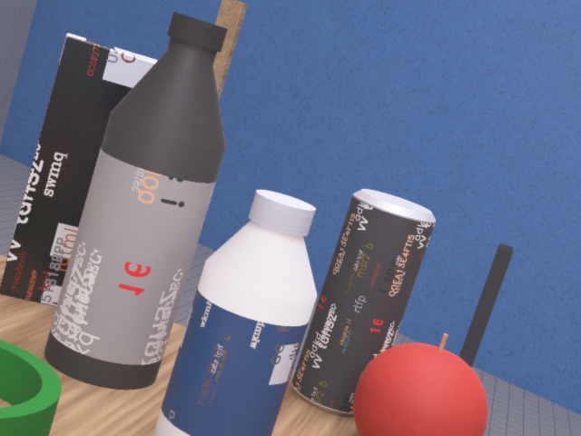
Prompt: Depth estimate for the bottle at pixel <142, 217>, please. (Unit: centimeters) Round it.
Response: 48 cm or so.

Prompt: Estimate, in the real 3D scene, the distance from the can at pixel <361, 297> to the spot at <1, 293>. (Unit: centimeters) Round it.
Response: Roughly 23 cm.

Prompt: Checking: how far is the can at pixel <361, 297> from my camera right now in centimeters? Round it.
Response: It's roughly 55 cm from the lens.

